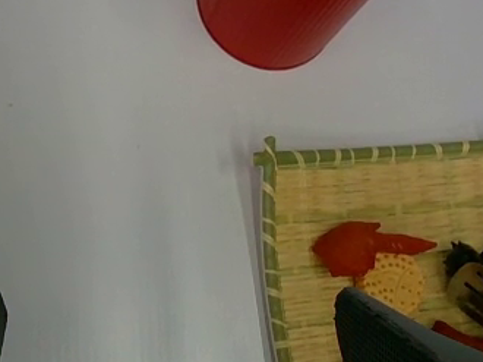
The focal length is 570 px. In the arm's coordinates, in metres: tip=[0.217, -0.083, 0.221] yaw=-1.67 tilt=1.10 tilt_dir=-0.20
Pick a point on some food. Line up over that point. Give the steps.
Food: at (395, 279)
Where the gripper would land: (102, 334)
Gap right in the image ≈ 0.190 m
Gap up in the image ≈ 0.036 m
Image right, in the arm's axes = (cos(yaw), sin(yaw)) = (cos(-1.67), sin(-1.67)) = (-0.099, -0.995)
Image up, in the arm's axes = (-sin(yaw), cos(yaw)) = (0.995, -0.099)
Move = gap right × image right + gap up × image up = 0.190 × (-0.099, -0.995) + 0.036 × (0.995, -0.099) = (0.017, -0.193) m
Target = tip + move = (0.217, -0.083) + (0.017, -0.193) = (0.234, -0.276) m
Length of the move = √(0.017² + (-0.193)²) = 0.194 m
Lined up already (within 0.02 m)? 0.194 ≥ 0.02, so no
